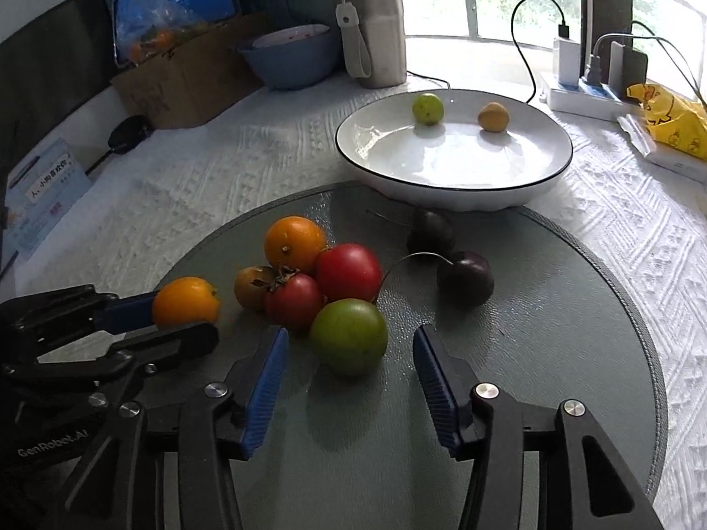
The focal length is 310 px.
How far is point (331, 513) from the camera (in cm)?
8.7
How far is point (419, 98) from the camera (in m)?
0.246
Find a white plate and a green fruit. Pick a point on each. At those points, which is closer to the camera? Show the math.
White plate: at (454, 189), depth ≈ 14.6 cm
Green fruit: at (349, 336), depth ≈ 11.4 cm
Compare the depths: 11.4 < 14.6
Answer: green fruit
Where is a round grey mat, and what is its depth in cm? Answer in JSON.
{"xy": [554, 374], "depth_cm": 10.5}
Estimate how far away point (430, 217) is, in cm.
14.9
